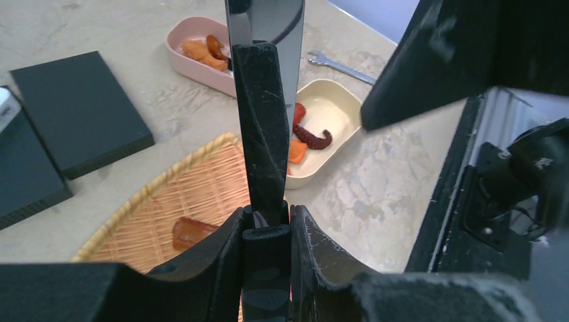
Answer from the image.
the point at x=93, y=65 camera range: 0.377 m
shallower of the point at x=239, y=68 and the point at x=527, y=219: The point at x=239, y=68
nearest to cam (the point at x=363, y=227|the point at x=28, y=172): The point at x=28, y=172
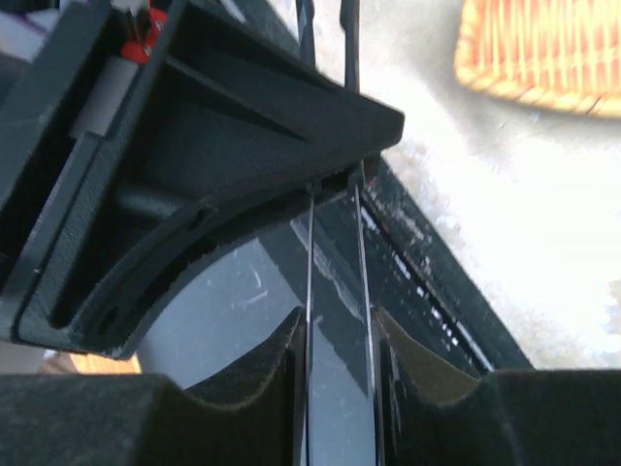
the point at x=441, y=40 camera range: 0.259 m
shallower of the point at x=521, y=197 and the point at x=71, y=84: The point at x=71, y=84
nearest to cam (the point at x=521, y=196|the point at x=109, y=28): The point at x=109, y=28
